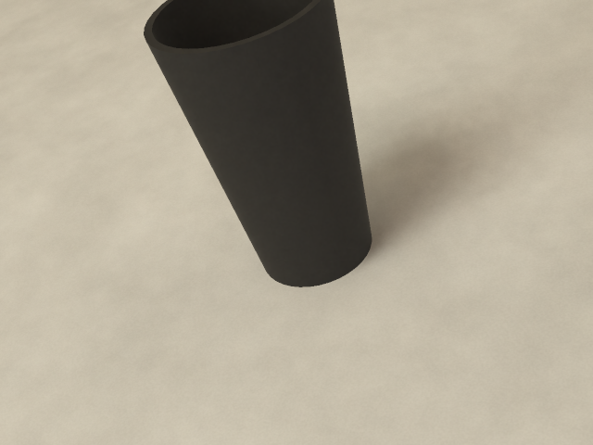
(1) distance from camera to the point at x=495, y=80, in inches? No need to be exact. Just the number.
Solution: 17
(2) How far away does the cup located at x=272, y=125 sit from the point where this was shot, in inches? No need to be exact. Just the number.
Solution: 12
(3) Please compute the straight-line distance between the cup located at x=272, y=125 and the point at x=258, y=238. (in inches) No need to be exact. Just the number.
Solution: 2
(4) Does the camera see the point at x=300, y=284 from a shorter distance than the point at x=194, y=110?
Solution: no
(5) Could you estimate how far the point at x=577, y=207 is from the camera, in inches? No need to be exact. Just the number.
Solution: 14
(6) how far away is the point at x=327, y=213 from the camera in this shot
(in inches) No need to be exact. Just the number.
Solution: 13
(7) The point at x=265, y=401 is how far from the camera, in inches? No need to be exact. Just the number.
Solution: 12
